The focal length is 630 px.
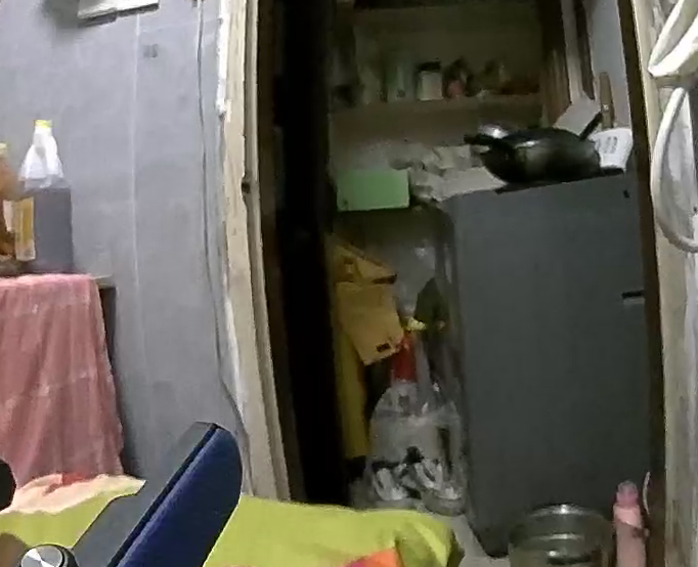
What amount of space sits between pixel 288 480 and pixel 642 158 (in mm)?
829

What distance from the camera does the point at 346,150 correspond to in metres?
2.21

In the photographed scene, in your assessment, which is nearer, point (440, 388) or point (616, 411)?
point (616, 411)

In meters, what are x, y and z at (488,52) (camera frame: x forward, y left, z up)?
(2.145, -0.487, 0.842)

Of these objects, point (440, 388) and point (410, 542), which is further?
point (440, 388)

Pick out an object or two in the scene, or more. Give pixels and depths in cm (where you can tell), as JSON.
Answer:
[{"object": "grey cabinet", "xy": [553, 342], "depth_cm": 128.7}, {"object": "open doorway", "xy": [461, 137]}, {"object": "glass jar", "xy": [560, 549]}]

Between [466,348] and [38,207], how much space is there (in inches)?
34.53

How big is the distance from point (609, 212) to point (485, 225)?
27.7 centimetres

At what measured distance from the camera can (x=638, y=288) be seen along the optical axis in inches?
49.76

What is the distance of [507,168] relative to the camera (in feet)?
4.96

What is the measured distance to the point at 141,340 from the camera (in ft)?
3.35

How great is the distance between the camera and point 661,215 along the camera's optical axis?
0.78 m

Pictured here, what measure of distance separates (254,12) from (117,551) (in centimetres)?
105.6

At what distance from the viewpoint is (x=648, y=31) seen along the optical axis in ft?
2.93

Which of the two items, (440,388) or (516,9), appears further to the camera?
(516,9)

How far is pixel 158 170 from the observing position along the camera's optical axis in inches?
39.51

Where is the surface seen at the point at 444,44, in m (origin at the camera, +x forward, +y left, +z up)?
(2.172, -0.327, 0.874)

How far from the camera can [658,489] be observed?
998 millimetres
